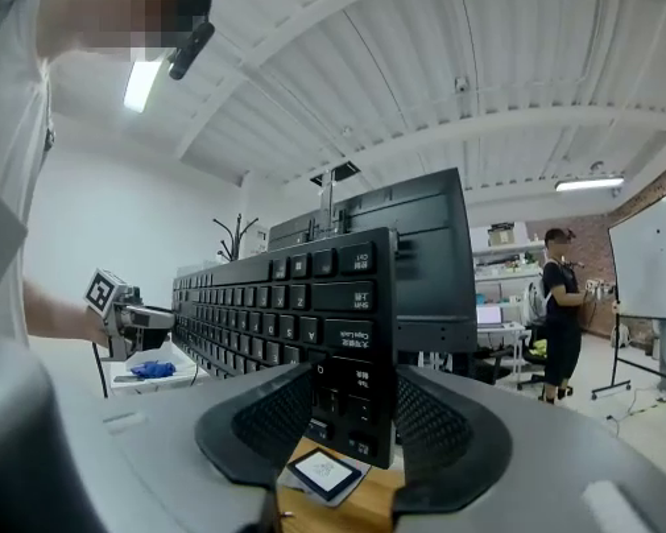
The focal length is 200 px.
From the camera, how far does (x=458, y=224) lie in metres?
0.606

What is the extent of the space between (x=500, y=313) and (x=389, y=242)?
9.296 feet

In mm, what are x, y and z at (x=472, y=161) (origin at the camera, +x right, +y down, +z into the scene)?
(1728, -1361, 1986)

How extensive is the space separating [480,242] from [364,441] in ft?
11.086

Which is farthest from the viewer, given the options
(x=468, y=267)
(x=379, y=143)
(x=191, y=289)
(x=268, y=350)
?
(x=379, y=143)

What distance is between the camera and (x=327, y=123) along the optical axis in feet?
5.778

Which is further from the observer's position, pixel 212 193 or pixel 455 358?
pixel 212 193

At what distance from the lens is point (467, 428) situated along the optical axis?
0.040m

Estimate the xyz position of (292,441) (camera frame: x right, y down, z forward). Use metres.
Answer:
(-0.021, 0.078, 0.072)

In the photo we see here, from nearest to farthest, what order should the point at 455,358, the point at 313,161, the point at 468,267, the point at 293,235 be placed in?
the point at 468,267
the point at 293,235
the point at 455,358
the point at 313,161

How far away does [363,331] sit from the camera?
9.2 cm

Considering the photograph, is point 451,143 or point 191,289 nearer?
point 191,289

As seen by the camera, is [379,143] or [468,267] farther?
[379,143]

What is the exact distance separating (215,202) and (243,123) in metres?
0.955

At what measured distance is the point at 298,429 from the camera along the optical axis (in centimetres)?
7.7

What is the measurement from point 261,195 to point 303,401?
9.290 feet

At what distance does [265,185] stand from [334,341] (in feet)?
9.637

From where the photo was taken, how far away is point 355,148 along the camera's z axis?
2.113 meters

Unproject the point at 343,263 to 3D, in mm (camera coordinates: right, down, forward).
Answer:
(5, -2, 102)

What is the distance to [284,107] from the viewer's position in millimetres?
1564

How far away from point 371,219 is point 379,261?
2.476 feet

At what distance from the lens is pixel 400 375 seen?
0.078m

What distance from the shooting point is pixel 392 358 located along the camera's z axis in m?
0.083
